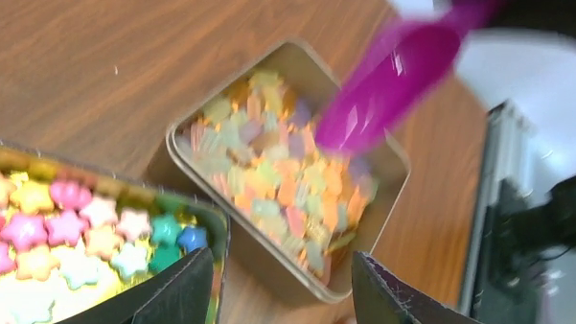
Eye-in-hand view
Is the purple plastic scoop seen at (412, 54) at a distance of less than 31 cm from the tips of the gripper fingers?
Yes
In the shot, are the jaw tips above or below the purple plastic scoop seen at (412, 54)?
Below
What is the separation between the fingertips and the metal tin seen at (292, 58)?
27.3 cm
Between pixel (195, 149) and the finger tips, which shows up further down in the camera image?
The finger tips
